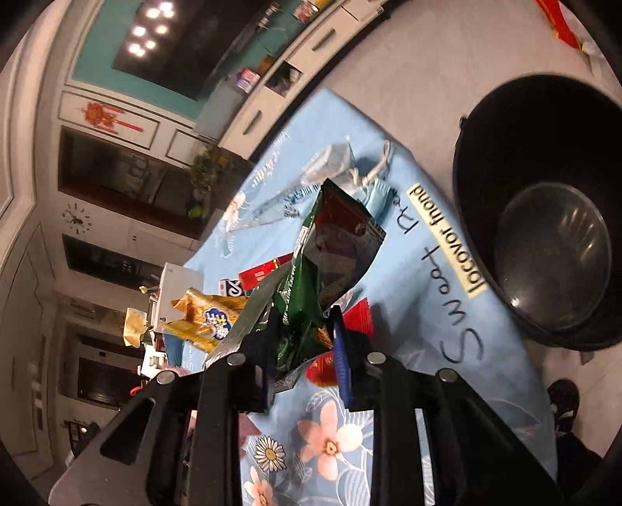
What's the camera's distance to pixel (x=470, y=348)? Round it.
Close to 12 cm.

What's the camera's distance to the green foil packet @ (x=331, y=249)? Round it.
Close to 13 cm.

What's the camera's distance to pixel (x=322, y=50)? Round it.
Close to 121 cm.

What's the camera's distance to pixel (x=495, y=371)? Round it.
Close to 10 cm.

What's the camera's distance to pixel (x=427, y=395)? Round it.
Close to 6 cm.

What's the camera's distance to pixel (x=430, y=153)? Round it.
Close to 65 cm.

